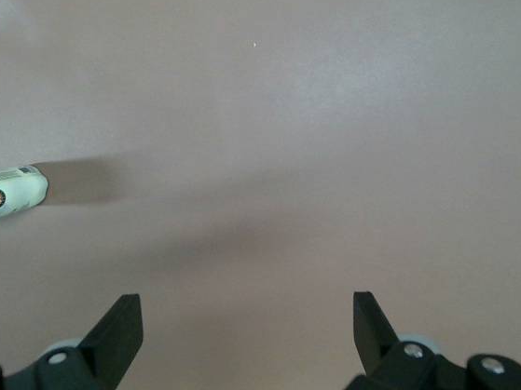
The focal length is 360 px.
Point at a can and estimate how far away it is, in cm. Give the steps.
Position in the image: (9, 194)
Edge pixels: (4, 169), (11, 213)
Apparent span = √((11 − 4)² + (213 − 169)²) = 45 px
True span ≈ 6.8 cm
Depth = focal length × true span ÷ apparent span = 360 × 6.8 ÷ 45 = 54.4 cm
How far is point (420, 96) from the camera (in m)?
0.56
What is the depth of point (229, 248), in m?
0.61
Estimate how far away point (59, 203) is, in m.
0.62
